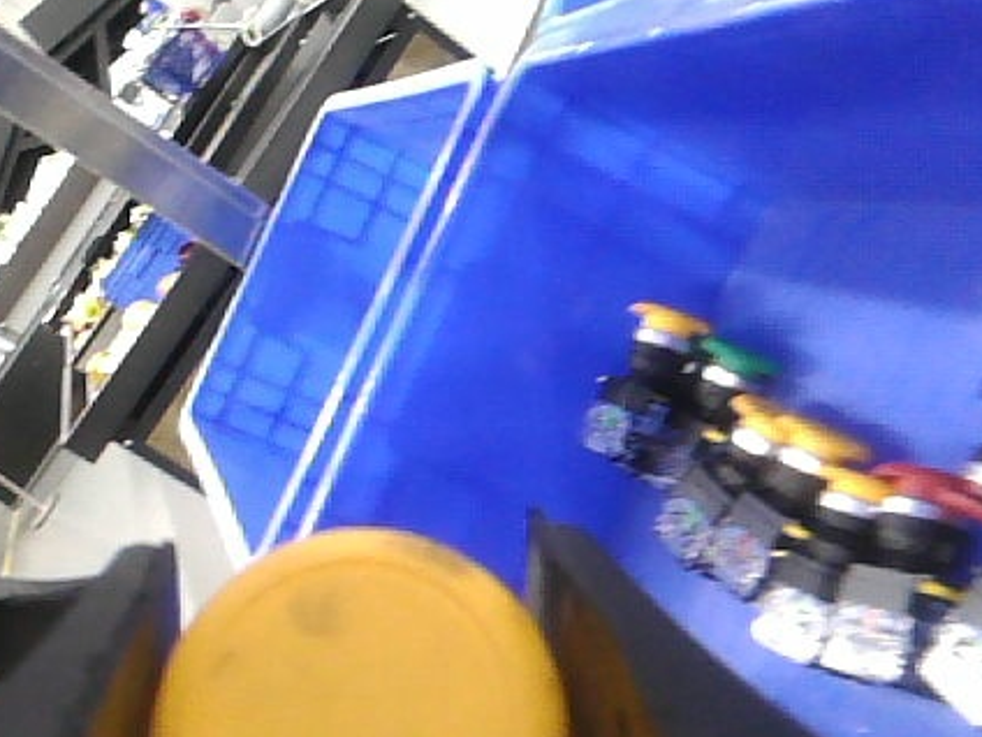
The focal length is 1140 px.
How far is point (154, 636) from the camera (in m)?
0.100
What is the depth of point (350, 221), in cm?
104.3
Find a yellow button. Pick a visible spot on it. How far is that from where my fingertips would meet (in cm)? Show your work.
Where the fingertips would meet: at (360, 620), depth: about 11.7 cm
Yellow button: at (362, 714), depth: about 9.7 cm
Ahead = object depth - fingertip depth = 9.7 - 11.7 = -2.0 cm
Right of the fingertips: about 0.0 cm
Down from the fingertips: about 0.3 cm
Straight-line distance = sqrt(ahead^2 + right^2 + down^2) = sqrt((-2.0)^2 + 0.0^2 + 0.3^2) = 2.0 cm
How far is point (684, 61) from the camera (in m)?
0.452
